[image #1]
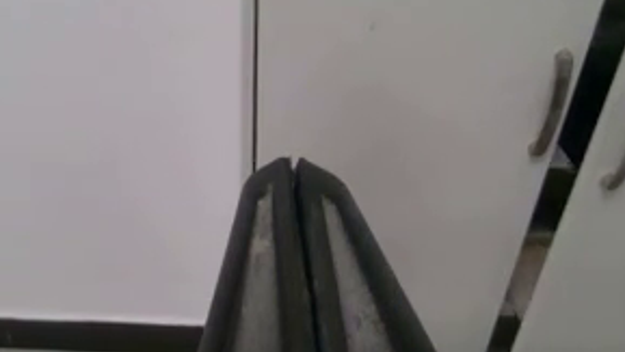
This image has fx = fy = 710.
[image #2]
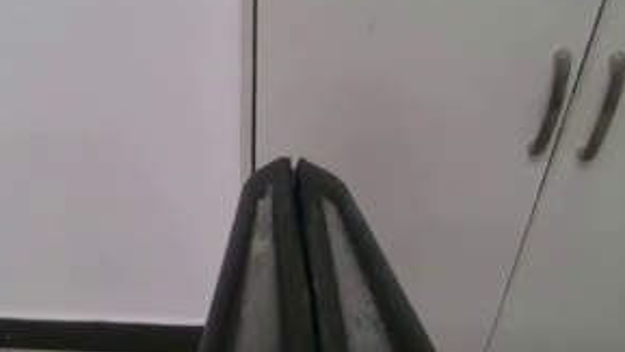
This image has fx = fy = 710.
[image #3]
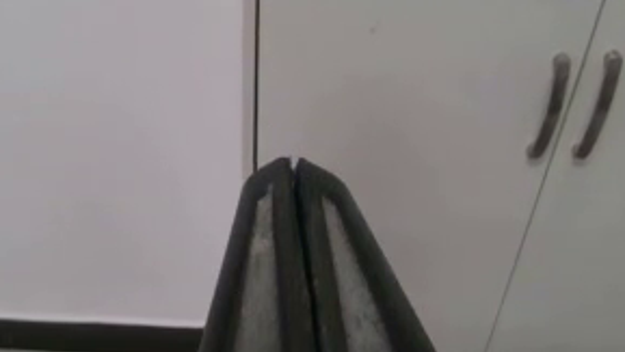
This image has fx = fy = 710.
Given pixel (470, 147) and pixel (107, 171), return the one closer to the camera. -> pixel (470, 147)
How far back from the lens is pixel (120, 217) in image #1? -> 42.8 in
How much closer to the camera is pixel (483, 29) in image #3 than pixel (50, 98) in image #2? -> 14.1 in
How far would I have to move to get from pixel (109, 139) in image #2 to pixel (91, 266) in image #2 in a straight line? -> 10.5 in
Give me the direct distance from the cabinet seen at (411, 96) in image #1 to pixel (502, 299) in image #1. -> 11.5 in
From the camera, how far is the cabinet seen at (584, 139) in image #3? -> 26.0 in
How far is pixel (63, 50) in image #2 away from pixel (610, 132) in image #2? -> 25.7 in
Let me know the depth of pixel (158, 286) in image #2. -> 46.6 in
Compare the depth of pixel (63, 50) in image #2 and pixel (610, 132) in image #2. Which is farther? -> pixel (63, 50) in image #2
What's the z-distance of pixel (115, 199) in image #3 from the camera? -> 42.0 in
